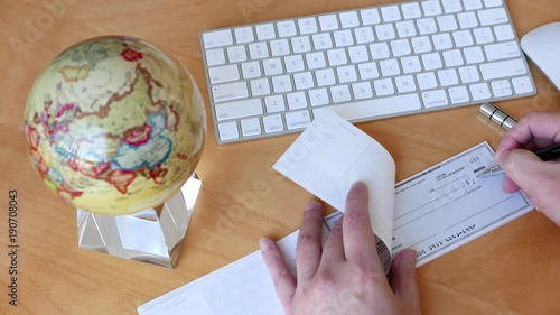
[INFO] less depth (the desk globe vs the keyboard key at (x=374, y=107)): The desk globe
[INFO] the desk globe grip opening: 11.3 cm
[INFO] physical length of the keyboard key at (x=374, y=107): 8.7 cm
[INFO] point-to-point distance the keyboard key at (x=374, y=107)–the desk globe at (x=119, y=144): 25.6 cm
